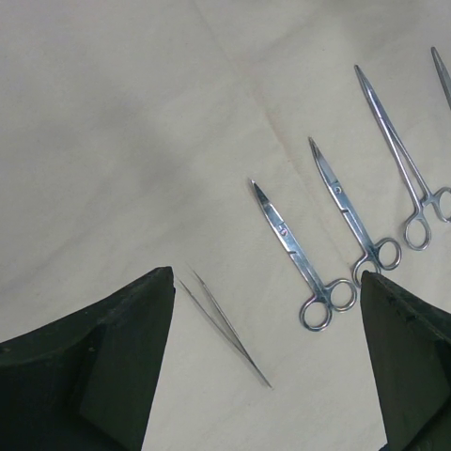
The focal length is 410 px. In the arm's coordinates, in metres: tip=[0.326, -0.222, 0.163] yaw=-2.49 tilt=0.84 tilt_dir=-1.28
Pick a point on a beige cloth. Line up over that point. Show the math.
Beige cloth: at (83, 119)
Where the gripper would land: (193, 233)
Error right in the image ≈ -0.067 m
Error up in the image ≈ 0.074 m
Image right, in the arm's axes = (cos(yaw), sin(yaw)) = (cos(-2.49), sin(-2.49)) = (-0.795, -0.606)
Image up, in the arm's axes = (-sin(yaw), cos(yaw)) = (0.606, -0.795)
Move = error right × image right + error up × image up = -0.067 × (-0.795, -0.606) + 0.074 × (0.606, -0.795) = (0.098, -0.018) m
Goal = tip + move = (0.326, -0.222) + (0.098, -0.018) = (0.424, -0.240) m
Length of the move = √(0.098² + (-0.018)²) = 0.100 m
Lined up to begin with (within 0.02 m)? 0.100 ≥ 0.02, so no
